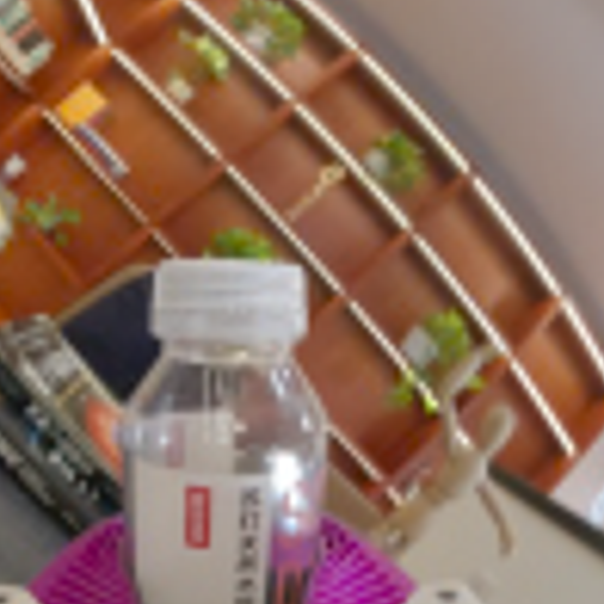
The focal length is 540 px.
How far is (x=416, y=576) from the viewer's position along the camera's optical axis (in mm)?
1097

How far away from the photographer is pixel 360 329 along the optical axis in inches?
101.25

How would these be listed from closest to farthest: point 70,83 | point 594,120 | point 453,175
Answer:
point 594,120, point 70,83, point 453,175

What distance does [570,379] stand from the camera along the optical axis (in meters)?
2.755

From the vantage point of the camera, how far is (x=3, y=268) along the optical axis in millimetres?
2290

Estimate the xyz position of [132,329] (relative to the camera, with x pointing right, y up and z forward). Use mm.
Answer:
(-320, -54, 988)

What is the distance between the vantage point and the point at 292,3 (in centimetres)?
250.5

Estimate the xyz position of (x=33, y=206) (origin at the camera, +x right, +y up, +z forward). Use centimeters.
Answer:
(-125.9, 45.8, 230.4)

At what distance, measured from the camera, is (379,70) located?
247.2 centimetres

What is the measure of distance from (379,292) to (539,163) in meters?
1.007

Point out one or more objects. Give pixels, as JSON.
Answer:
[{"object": "clear plastic water bottle", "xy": [218, 520]}]

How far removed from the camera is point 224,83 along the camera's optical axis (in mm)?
2483

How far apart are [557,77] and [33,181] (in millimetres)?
2422

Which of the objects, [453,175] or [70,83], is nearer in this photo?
[70,83]

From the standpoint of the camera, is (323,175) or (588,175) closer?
(588,175)

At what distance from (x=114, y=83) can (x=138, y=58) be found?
190mm

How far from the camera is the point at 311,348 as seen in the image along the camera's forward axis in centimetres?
253.5

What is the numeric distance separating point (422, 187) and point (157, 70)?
1.455 meters
